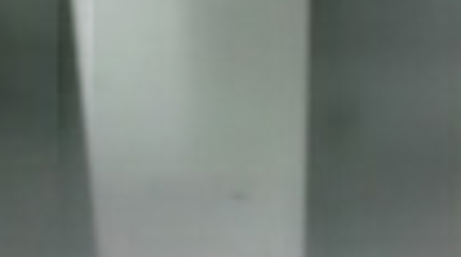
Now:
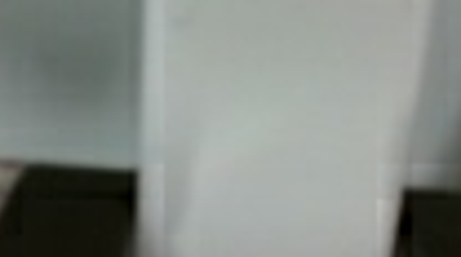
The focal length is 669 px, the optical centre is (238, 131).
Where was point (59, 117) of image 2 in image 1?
out of view
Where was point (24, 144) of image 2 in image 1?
out of view
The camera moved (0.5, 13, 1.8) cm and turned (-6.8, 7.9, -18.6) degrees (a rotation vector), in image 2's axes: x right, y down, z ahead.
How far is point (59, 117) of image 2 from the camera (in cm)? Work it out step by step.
In image 1: out of view, so can't triangulate
Estimated depth ≈ 18.9 cm
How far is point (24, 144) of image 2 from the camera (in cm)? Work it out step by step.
In image 1: out of view, so can't triangulate
Estimated depth ≈ 19.3 cm
